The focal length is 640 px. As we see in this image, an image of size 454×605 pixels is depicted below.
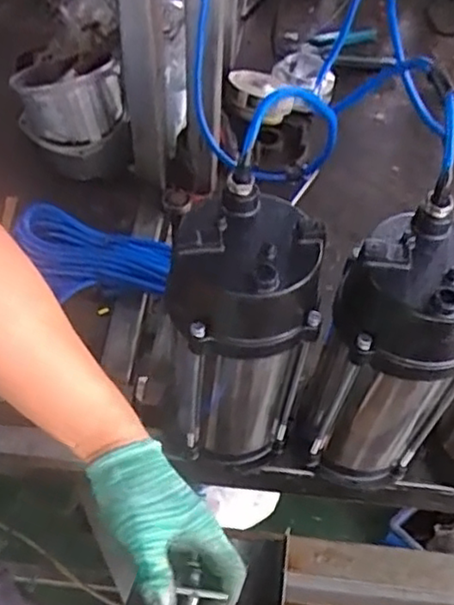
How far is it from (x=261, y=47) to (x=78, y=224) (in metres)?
0.495

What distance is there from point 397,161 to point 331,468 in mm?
540

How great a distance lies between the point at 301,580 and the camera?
23.11 inches

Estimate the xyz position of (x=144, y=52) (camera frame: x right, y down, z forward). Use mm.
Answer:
(-86, -249, 765)

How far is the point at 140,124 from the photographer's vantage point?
86.7 cm

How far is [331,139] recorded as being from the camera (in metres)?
0.622

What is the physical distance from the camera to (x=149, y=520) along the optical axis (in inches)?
17.96

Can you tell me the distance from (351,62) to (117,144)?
43.5cm

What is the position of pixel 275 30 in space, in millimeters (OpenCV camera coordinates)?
(81, -417, 1174)

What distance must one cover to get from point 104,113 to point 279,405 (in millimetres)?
443

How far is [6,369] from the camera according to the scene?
464mm

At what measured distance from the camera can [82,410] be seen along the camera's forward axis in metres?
0.476

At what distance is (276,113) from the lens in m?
0.990

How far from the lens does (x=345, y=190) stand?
3.000 ft

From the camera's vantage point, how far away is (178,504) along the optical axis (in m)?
0.472

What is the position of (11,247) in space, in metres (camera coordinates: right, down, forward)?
(-0.146, -0.031, 0.462)
